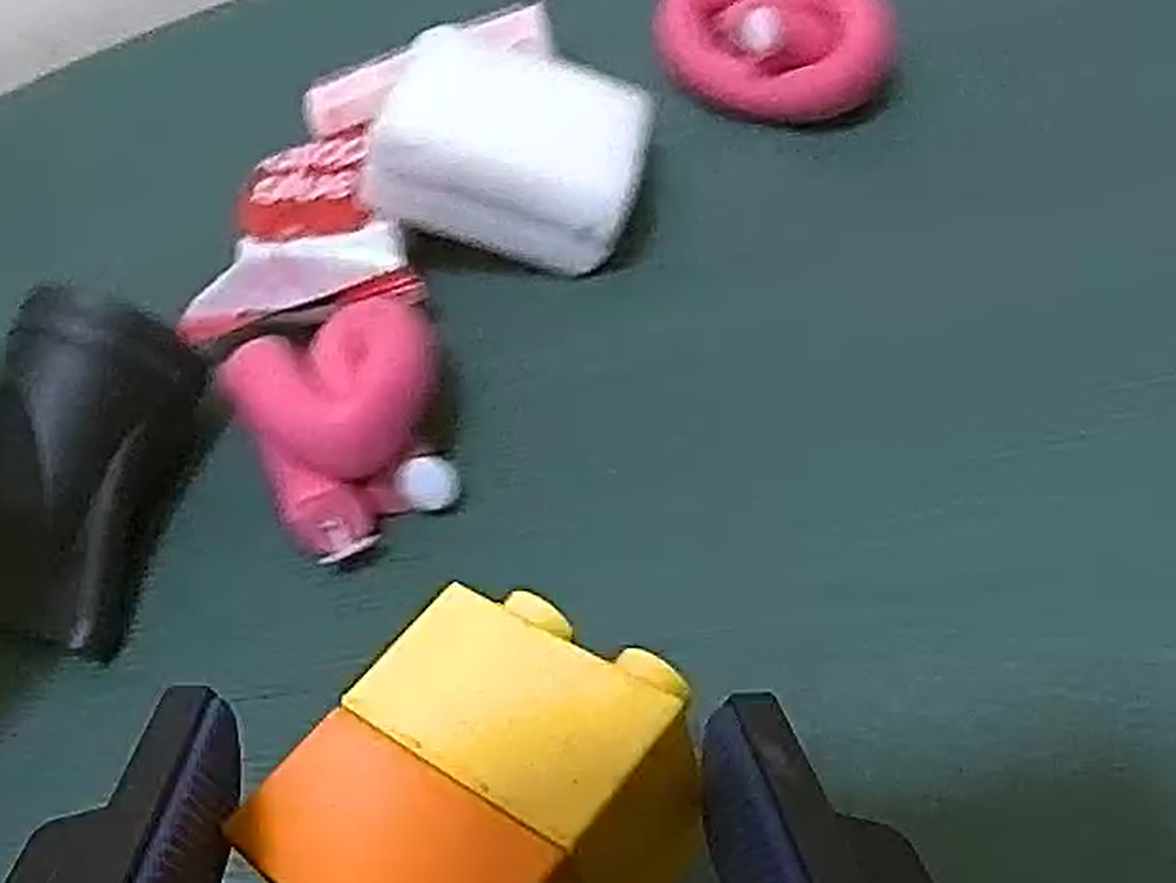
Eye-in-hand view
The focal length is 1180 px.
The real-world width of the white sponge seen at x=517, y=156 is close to 60 millimeters.
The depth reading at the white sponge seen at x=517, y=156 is 258 millimeters.
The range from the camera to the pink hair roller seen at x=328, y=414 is 220 millimeters.
